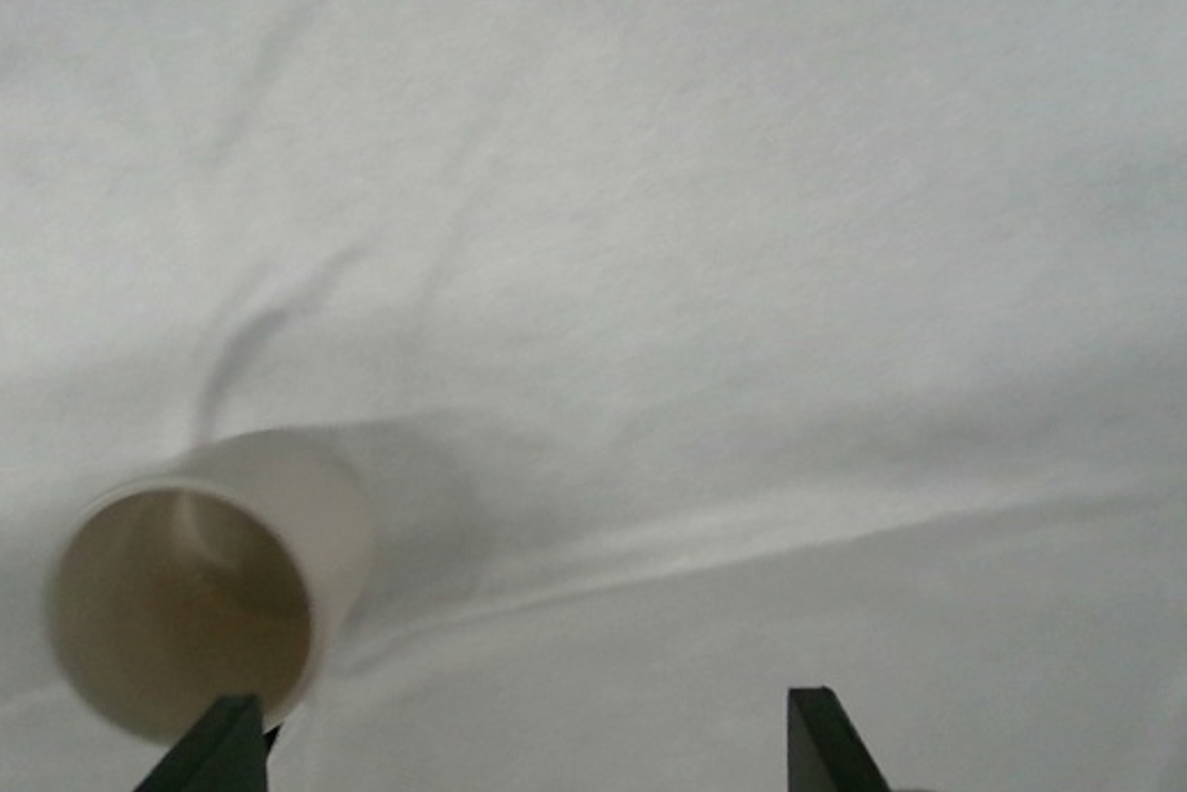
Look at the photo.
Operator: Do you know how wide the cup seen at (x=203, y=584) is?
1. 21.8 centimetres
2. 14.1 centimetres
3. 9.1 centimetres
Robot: 3
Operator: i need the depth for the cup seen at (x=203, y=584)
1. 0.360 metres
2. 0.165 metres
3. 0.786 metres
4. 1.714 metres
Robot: 1
